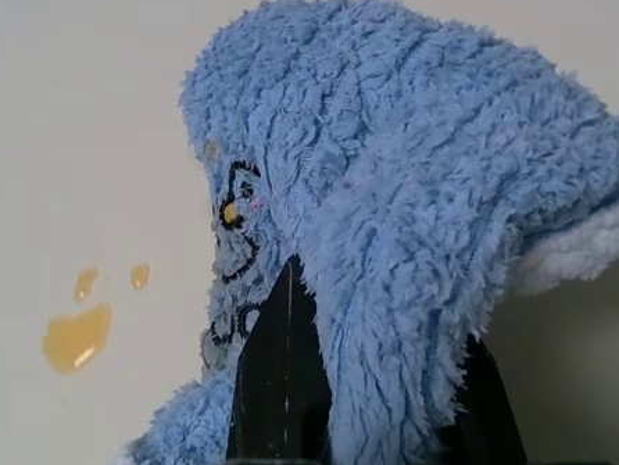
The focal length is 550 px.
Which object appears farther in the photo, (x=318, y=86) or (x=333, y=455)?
(x=318, y=86)

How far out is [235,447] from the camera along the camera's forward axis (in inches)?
3.14

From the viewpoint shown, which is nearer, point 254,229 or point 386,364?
point 386,364

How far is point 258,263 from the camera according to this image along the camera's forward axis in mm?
114

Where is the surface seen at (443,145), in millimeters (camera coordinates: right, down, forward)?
(23, -15, 92)

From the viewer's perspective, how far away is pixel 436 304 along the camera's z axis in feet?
0.26

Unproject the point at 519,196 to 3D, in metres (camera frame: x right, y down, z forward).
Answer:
(0.033, -0.006, 0.086)

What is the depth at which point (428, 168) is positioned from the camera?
0.09 m

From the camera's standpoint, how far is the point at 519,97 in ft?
0.31

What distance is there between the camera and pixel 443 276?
8.2 cm

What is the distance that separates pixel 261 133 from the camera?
0.357ft

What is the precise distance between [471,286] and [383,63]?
0.05 metres

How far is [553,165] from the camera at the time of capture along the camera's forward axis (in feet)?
0.29

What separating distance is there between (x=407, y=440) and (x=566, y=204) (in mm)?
45

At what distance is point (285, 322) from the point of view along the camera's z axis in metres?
0.09

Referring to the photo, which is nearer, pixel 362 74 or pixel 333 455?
pixel 333 455

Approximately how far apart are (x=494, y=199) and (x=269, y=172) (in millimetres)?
43

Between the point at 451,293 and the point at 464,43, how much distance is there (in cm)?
5.0

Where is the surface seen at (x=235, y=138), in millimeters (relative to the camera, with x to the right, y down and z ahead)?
(-16, -20, 115)

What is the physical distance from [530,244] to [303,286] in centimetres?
3.9
